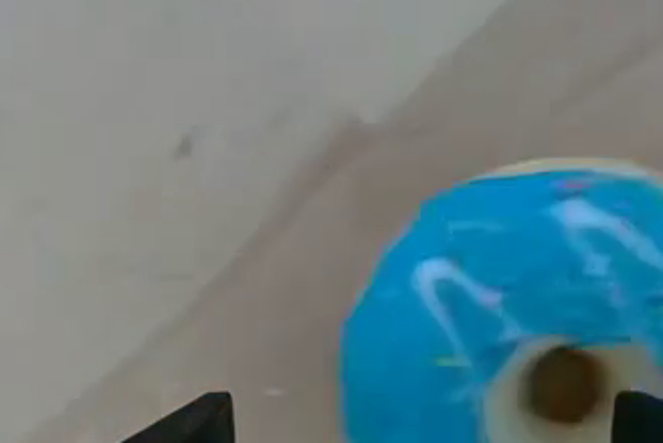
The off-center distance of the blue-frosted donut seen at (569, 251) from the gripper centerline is 1in right.
